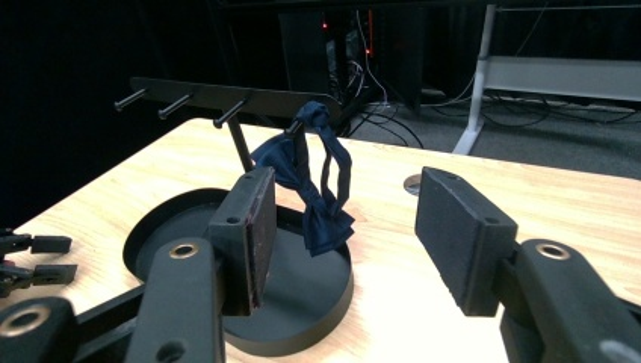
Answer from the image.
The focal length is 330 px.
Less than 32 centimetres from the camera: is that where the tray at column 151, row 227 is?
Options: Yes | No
No
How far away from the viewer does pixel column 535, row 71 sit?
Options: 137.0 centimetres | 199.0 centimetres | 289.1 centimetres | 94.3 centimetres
137.0 centimetres
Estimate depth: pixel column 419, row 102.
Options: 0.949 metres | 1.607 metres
1.607 metres
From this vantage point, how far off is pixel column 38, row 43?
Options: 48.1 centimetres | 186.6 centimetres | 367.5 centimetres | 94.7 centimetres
94.7 centimetres
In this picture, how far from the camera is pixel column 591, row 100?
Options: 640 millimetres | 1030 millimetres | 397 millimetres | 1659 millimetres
1659 millimetres
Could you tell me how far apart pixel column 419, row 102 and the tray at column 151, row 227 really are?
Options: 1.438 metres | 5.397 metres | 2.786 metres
1.438 metres
